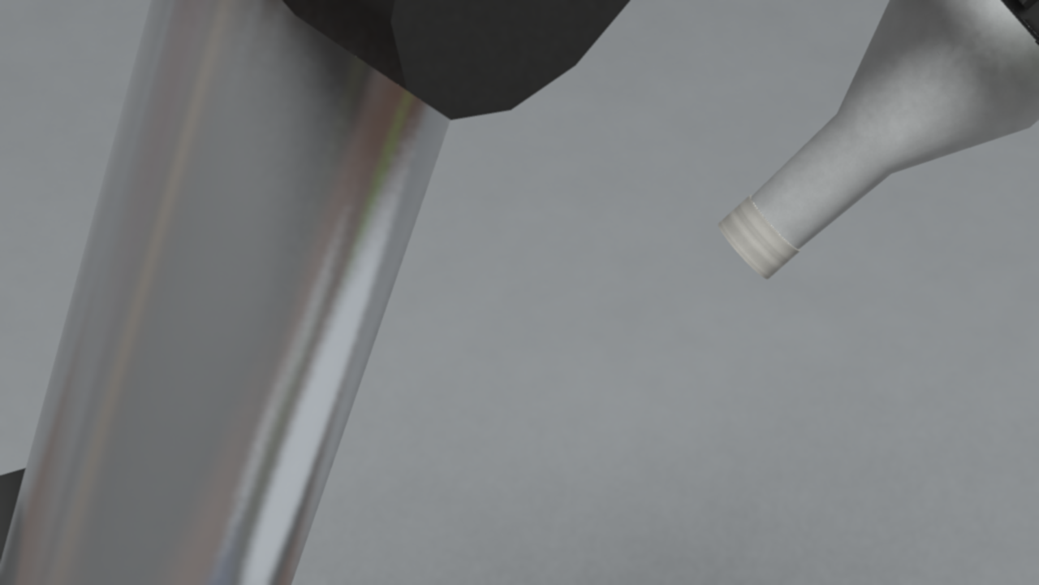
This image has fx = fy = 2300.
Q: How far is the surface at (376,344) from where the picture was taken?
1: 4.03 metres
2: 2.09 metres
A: 2: 2.09 metres
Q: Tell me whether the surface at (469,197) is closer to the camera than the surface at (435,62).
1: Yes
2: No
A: 2: No
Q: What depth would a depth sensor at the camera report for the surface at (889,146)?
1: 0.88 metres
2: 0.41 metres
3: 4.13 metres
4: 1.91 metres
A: 1: 0.88 metres
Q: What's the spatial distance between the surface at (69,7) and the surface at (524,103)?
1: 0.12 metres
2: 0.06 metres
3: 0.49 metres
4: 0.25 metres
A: 3: 0.49 metres
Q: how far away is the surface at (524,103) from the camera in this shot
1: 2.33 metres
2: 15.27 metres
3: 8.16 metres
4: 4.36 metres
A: 1: 2.33 metres
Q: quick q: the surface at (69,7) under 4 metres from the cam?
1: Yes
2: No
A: 1: Yes
